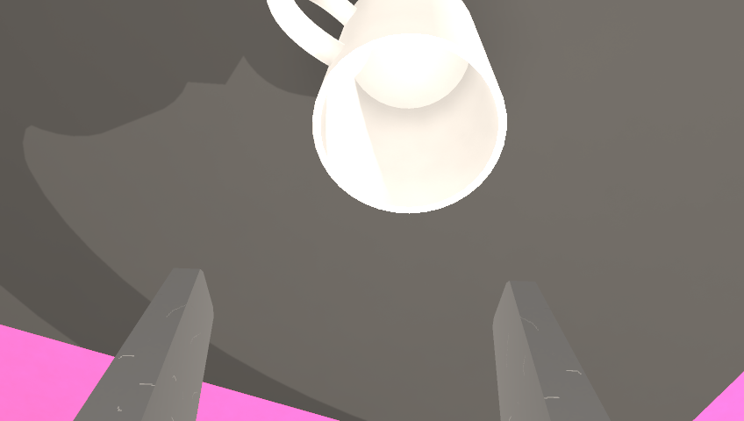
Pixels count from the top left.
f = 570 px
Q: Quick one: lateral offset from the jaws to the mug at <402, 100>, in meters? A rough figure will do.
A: That's 0.02 m to the right.
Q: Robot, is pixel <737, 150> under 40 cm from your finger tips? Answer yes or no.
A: yes
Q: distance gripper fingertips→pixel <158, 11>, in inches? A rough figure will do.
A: roughly 9 in
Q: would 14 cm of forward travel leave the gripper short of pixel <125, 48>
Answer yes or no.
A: yes
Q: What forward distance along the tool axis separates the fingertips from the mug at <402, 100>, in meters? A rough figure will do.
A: About 0.19 m.
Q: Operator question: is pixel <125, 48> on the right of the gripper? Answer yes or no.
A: no
